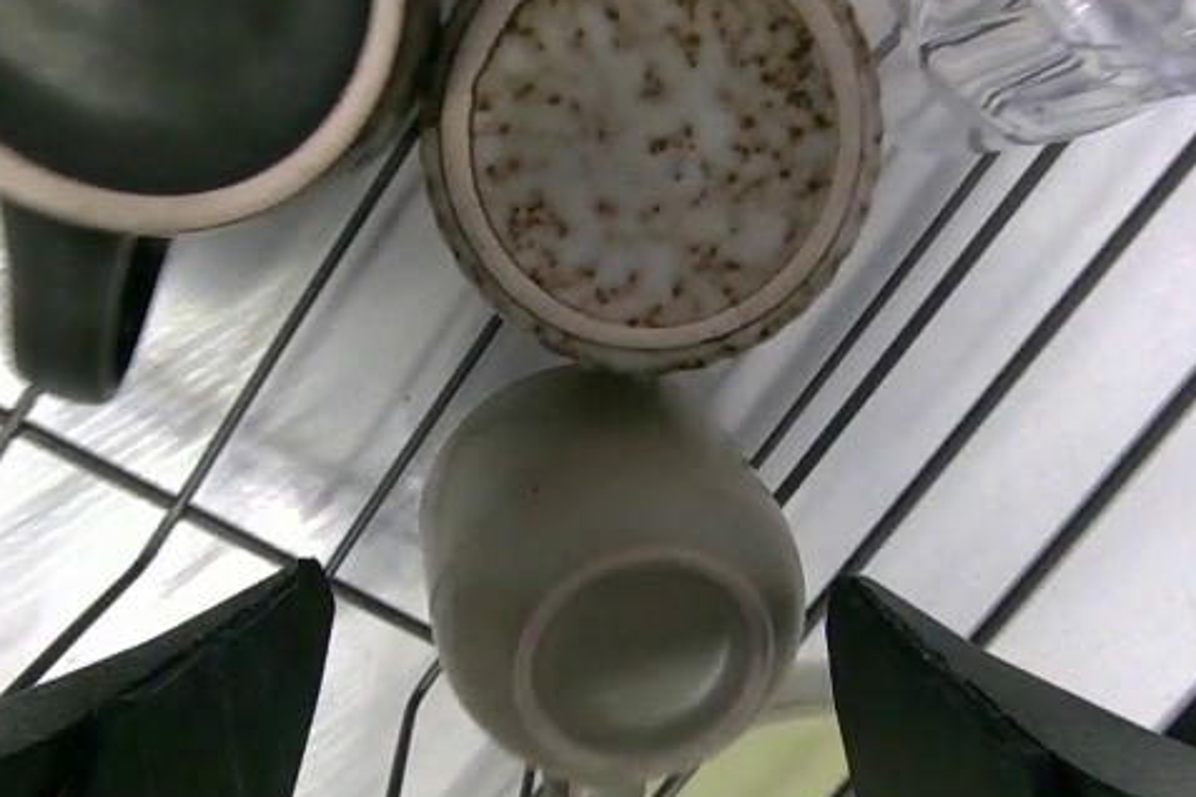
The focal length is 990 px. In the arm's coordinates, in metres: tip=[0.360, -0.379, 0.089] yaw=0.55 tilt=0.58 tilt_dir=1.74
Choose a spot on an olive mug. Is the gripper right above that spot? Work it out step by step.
Olive mug: pixel (608, 647)
Going straight down, the gripper lands at: (576, 591)
Gap right in the picture: about 0.004 m
Gap up in the picture: about -0.007 m
Picture right, in the arm's axes = (cos(yaw), sin(yaw)) = (cos(0.55), sin(0.55)) = (0.853, 0.523)
Picture up, in the arm's axes = (-sin(yaw), cos(yaw)) = (-0.523, 0.853)
Move = gap right * picture right + gap up * picture up = 0.004 * (0.853, 0.523) + (-0.007) * (-0.523, 0.853) = (0.007, -0.004) m
Target = tip + move = (0.360, -0.379) + (0.007, -0.004) = (0.367, -0.383) m
Length of the move = sqrt(0.007^2 + (-0.004)^2) = 0.008 m
Lined up (within 0.02 m)? 0.008 < 0.02, so yes
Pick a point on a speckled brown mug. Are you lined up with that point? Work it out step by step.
Speckled brown mug: pixel (658, 119)
Going straight down, the gripper lands at: (576, 591)
Gap right in the picture: about 0.013 m
Gap up in the picture: about 0.068 m
Picture right, in the arm's axes = (cos(yaw), sin(yaw)) = (cos(0.55), sin(0.55)) = (0.853, 0.523)
Picture up, in the arm's axes = (-sin(yaw), cos(yaw)) = (-0.523, 0.853)
Move = gap right * picture right + gap up * picture up = 0.013 * (0.853, 0.523) + 0.068 * (-0.523, 0.853) = (-0.024, 0.065) m
Target = tip + move = (0.360, -0.379) + (-0.024, 0.065) = (0.336, -0.314) m
Length of the move = sqrt((-0.024)^2 + 0.065^2) = 0.069 m
Lined up (within 0.02 m)? 0.069 >= 0.02, so no
